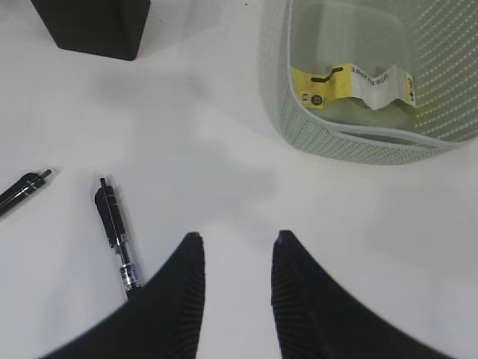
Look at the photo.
(1) How far does the hand have to reach forward to get level with the crumpled yellow-and-white waste paper at column 351, row 84? Tell me briefly.
Solution: Estimated 22.5 centimetres.
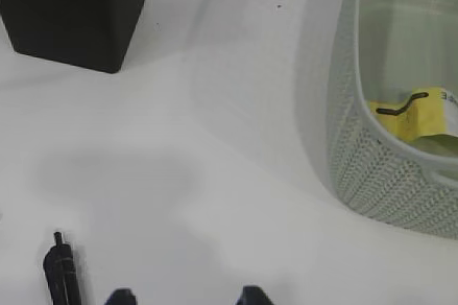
(2) How far does the hand have to reach forward to get level with the waste paper at column 448, row 116? Tell me briefly.
Solution: Estimated 18.7 centimetres.
